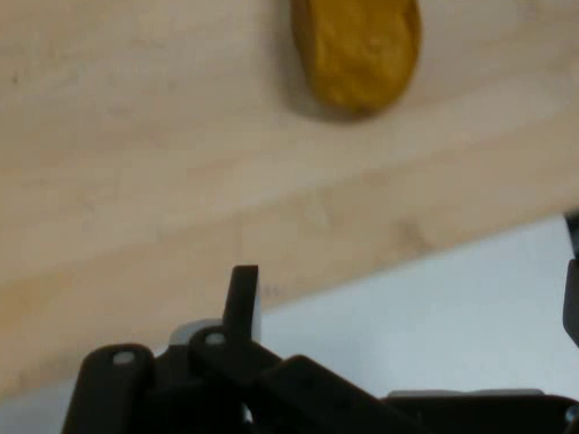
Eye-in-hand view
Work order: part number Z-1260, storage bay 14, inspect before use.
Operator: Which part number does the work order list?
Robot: Z-1260
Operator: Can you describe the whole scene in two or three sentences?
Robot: A lumpy, yellow-brown item sits on a pale wooden surface, cut off by the top edge of the photo. Below the wood's slanted edge is a plain white area. Black gripper parts reach in along the bottom and right edge, and the picture is slightly blurry.
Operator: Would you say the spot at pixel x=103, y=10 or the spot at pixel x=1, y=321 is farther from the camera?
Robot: The spot at pixel x=103, y=10.
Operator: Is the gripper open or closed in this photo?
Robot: The gripper is open.
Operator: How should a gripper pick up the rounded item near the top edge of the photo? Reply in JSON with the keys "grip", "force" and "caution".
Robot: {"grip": "close the fingers on opposite sides of the item, around its middle", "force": "gentle to moderate", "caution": "it may be soft or slippery, so avoid squeezing hard and check the hold before lifting"}
